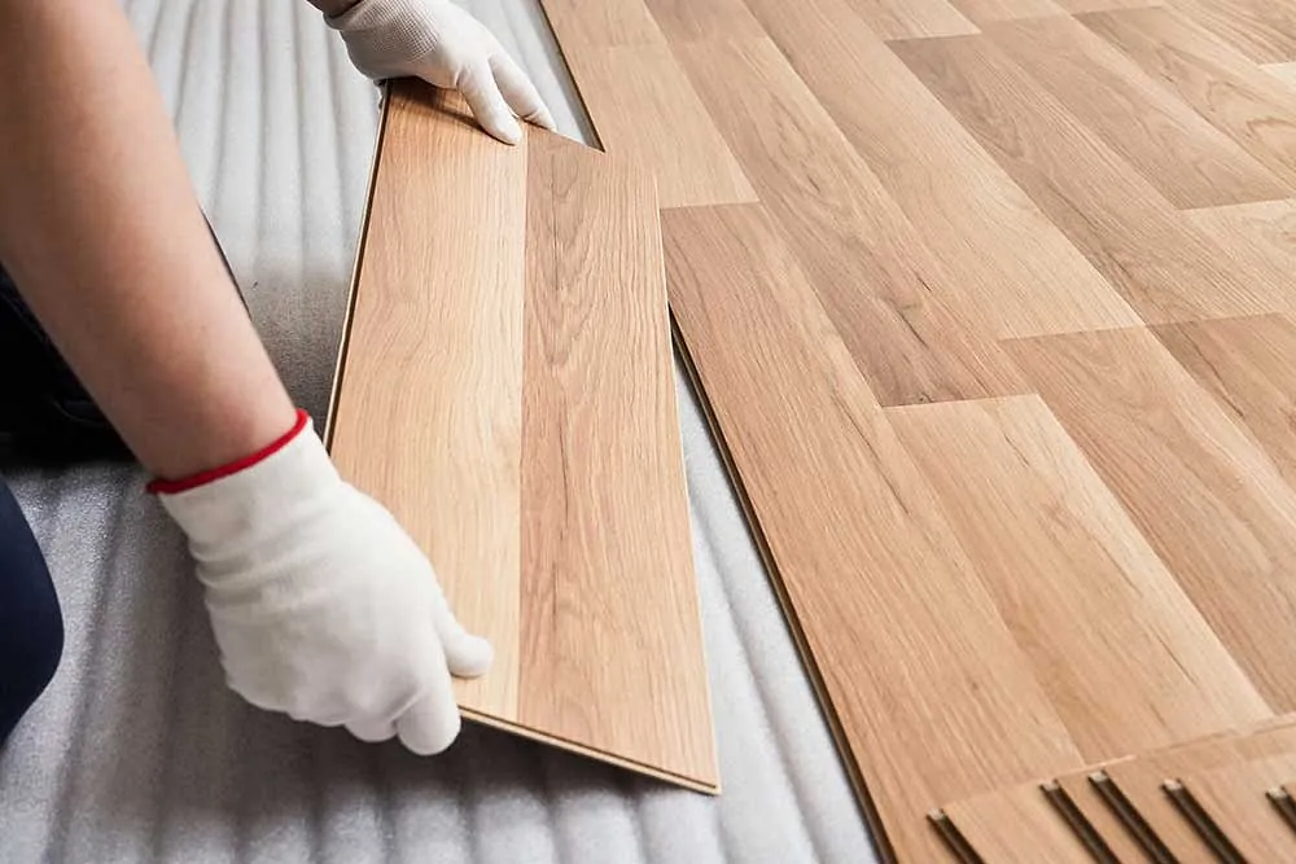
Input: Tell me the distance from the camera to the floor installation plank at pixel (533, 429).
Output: around 1.30 m
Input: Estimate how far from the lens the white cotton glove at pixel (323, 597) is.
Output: around 1.05 m
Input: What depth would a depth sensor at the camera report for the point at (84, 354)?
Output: around 1.00 m
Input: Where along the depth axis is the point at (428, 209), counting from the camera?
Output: around 1.43 m
